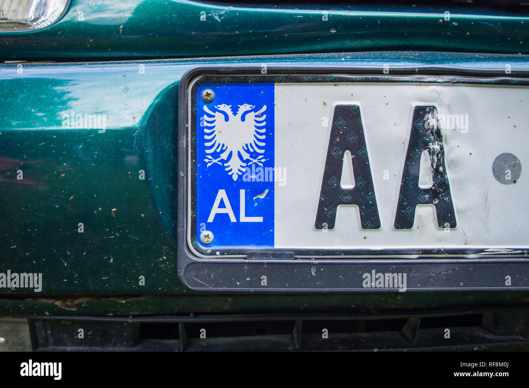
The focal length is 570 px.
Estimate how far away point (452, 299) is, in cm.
39.2
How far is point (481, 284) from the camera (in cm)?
35.8
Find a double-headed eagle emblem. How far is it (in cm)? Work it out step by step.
Pixel: (234, 137)
Edge pixels: (234, 180), (238, 105)
Apparent span = √((238 − 234)² + (180 − 105)²) = 75 px
Physical span ≈ 4.5 cm
Distance = focal length × physical span ÷ apparent span = 570 × 4.5 ÷ 75 = 34.2 cm
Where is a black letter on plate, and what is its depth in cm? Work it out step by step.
Pixel: (361, 168)
Edge pixels: (346, 106), (364, 229)
Apparent span = √((364 − 346)² + (229 − 106)²) = 124 px
Physical span ≈ 7.6 cm
Distance = focal length × physical span ÷ apparent span = 570 × 7.6 ÷ 124 = 34.9 cm
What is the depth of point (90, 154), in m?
0.349
